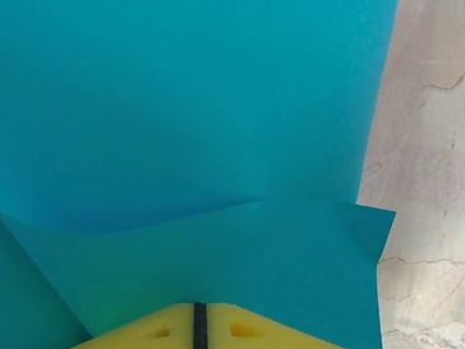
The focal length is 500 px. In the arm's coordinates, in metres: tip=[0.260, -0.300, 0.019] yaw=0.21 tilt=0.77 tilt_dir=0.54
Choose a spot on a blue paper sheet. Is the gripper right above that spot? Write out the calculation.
Blue paper sheet: pixel (165, 18)
Going straight down, the gripper lands at: (191, 325)
Offset right in the picture ≈ -0.006 m
Offset up in the picture ≈ 0.057 m
Picture right, in the arm's axes = (cos(yaw), sin(yaw)) = (cos(0.21), sin(0.21)) = (0.978, 0.208)
Picture up, in the arm's axes = (-sin(yaw), cos(yaw)) = (-0.208, 0.978)
Move = offset right × picture right + offset up × picture up = -0.006 × (0.978, 0.208) + 0.057 × (-0.208, 0.978) = (-0.018, 0.054) m
Target = tip + move = (0.260, -0.300) + (-0.018, 0.054) = (0.242, -0.246) m
Distance to move = √((-0.018)² + 0.054²) = 0.057 m
Lined up (within 0.02 m)? 0.057 ≥ 0.02, so no
